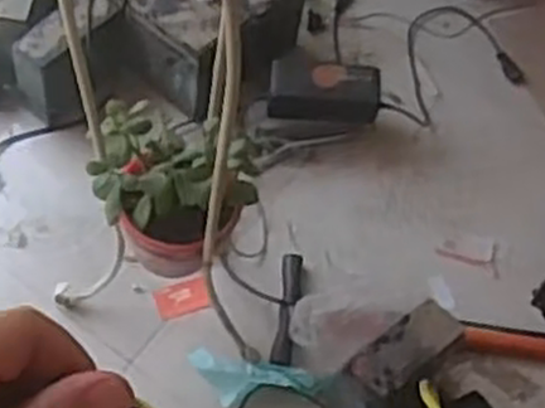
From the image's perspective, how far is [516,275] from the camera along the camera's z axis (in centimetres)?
154.0

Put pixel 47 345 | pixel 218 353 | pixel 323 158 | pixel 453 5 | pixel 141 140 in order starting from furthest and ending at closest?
pixel 453 5 → pixel 323 158 → pixel 218 353 → pixel 141 140 → pixel 47 345

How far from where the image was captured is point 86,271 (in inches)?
57.38

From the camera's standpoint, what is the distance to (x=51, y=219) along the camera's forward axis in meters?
1.511

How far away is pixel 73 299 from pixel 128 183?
1.126ft

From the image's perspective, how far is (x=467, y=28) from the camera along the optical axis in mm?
1753

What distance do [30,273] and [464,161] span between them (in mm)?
707

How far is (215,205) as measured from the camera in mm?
1114

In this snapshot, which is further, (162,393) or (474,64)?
(474,64)

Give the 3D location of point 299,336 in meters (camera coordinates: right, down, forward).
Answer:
(0.038, 0.187, 1.383)

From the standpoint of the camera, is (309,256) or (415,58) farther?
(415,58)

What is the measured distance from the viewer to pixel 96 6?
5.042 ft

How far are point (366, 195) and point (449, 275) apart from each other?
0.178 meters

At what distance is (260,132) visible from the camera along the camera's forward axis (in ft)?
5.172

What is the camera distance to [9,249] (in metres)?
1.479

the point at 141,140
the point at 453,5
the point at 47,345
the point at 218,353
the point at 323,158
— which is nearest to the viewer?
the point at 47,345

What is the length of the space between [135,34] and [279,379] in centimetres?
60.2

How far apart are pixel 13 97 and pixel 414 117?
64.7 cm

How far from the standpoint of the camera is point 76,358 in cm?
32.0

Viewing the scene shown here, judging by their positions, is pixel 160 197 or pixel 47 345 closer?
pixel 47 345

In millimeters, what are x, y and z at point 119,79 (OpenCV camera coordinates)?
(-249, -201, 1612)

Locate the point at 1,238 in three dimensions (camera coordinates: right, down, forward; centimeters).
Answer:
(-41.4, 5.2, 148.6)

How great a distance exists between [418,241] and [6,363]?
1.294m
